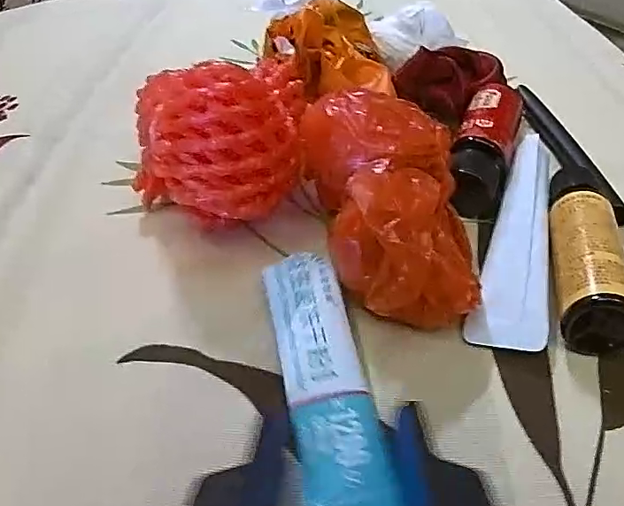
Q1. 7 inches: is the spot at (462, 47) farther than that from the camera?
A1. Yes.

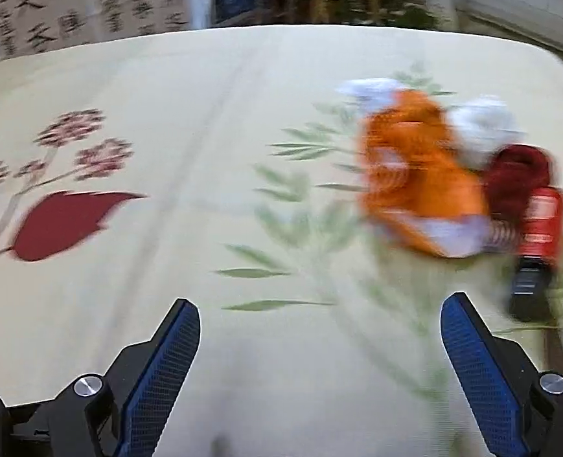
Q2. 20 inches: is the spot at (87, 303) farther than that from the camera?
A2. No.

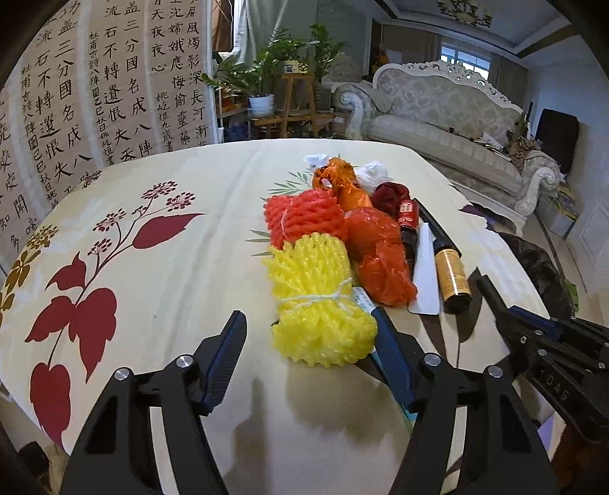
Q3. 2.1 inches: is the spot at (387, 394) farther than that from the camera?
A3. Yes.

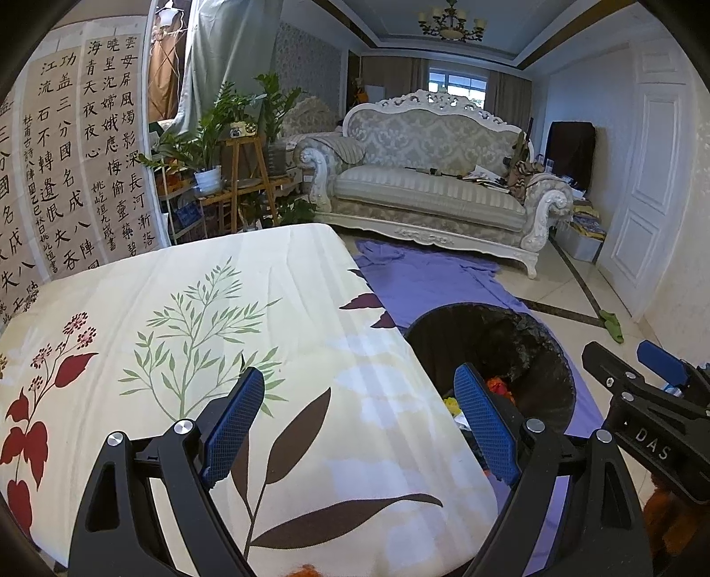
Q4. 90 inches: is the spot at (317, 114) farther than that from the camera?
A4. Yes.

